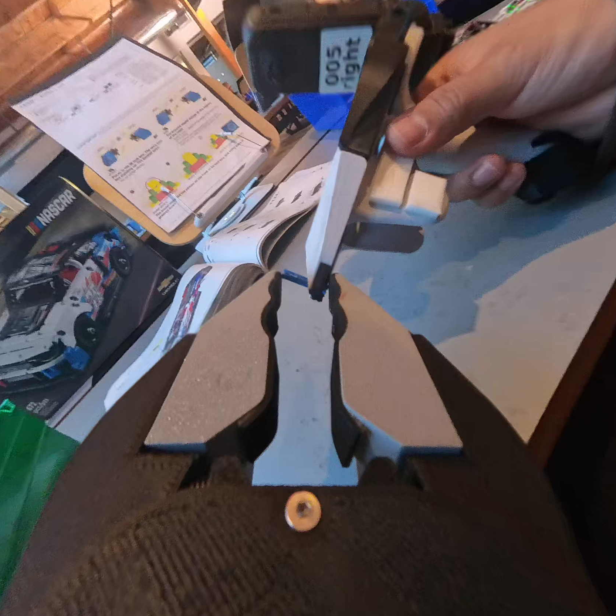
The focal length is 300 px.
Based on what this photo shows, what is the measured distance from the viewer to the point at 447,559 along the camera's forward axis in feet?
0.149

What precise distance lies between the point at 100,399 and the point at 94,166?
411 mm

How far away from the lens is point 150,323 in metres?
0.604

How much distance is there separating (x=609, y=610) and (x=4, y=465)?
44.5cm

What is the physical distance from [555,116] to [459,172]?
47 mm

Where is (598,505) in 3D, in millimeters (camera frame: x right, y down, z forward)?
(159, 108, 167)

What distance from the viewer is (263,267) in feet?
1.255

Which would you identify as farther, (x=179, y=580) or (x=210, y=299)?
(x=210, y=299)

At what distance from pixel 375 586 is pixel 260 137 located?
0.701 meters

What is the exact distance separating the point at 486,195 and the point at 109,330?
664mm

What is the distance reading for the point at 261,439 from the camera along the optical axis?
0.074m

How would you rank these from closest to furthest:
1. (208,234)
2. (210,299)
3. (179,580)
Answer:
(179,580) → (210,299) → (208,234)

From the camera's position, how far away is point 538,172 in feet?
0.525

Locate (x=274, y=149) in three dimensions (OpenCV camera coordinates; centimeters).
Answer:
(-7.3, -33.5, 62.0)

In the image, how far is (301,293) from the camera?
1.004ft

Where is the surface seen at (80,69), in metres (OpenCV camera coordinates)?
(-0.486, -0.509, 0.621)

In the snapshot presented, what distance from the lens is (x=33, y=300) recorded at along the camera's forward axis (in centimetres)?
52.3

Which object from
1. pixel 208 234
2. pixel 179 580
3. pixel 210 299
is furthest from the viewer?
pixel 208 234

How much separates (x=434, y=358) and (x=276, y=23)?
0.677 feet

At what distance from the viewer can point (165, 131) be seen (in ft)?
1.882

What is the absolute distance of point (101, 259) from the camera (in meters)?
0.554

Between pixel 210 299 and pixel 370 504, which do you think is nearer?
pixel 370 504

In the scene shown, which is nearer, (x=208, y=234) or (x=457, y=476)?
(x=457, y=476)
